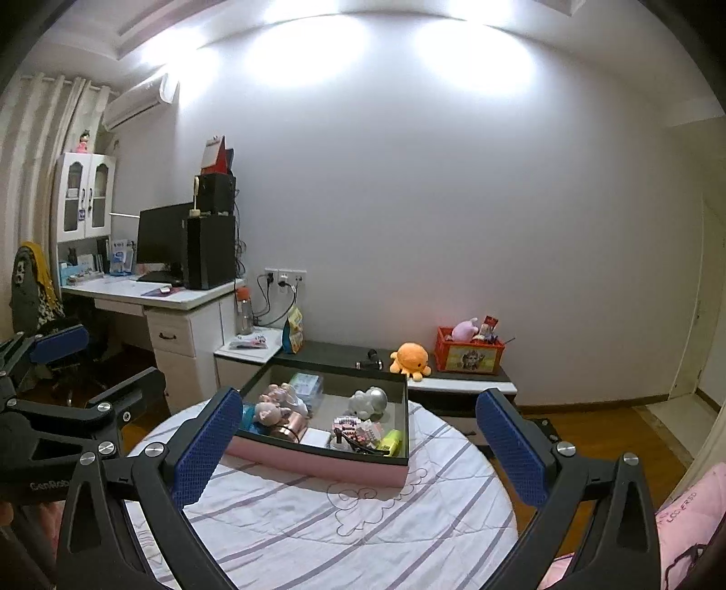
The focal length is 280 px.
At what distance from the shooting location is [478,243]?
1316 mm

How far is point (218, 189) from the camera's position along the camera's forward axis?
3.797 feet

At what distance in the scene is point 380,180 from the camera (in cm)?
129.1

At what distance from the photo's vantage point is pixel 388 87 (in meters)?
1.14

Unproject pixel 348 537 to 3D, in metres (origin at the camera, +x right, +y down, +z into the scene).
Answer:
(-0.010, 0.254, 0.240)

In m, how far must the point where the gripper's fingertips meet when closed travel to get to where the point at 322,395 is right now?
0.42

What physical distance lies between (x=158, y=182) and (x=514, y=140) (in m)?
2.25

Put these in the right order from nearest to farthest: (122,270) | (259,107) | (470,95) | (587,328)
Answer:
(470,95)
(259,107)
(587,328)
(122,270)

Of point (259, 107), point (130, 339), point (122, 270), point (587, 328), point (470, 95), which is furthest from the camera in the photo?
point (130, 339)

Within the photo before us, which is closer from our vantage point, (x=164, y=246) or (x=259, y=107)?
(x=259, y=107)

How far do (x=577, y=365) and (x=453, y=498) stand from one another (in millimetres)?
1732

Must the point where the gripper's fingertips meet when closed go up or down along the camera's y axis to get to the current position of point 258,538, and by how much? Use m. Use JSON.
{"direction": "down", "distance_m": 0.217}

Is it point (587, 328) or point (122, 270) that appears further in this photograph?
point (122, 270)

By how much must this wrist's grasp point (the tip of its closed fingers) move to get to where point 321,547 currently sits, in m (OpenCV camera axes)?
(-0.041, 0.221, 0.094)

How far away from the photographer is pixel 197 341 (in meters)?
1.09

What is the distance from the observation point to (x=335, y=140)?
49.46 inches

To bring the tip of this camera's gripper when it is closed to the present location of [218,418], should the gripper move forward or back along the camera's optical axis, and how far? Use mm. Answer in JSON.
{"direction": "back", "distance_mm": 38}

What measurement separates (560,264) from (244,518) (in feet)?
5.66

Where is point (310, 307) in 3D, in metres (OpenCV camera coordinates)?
(-0.255, -0.020, 1.508)

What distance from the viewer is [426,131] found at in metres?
1.19

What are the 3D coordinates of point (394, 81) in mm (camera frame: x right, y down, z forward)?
(203, -1235, 1121)

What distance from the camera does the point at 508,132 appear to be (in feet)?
3.68

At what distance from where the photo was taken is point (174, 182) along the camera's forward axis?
1414 mm

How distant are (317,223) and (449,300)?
79.3 cm

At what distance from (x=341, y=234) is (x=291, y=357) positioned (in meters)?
0.66

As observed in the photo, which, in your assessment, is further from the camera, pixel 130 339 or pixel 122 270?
pixel 130 339

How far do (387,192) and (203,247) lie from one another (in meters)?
0.93
